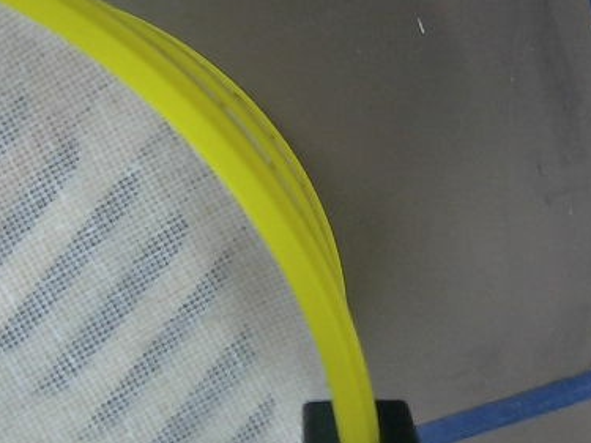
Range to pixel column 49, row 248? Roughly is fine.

16 cm

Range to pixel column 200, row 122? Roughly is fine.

12 cm

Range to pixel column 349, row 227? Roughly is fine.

25 cm

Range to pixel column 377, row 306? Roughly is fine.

25 cm

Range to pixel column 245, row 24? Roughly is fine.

24 cm

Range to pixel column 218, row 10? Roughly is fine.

23 cm

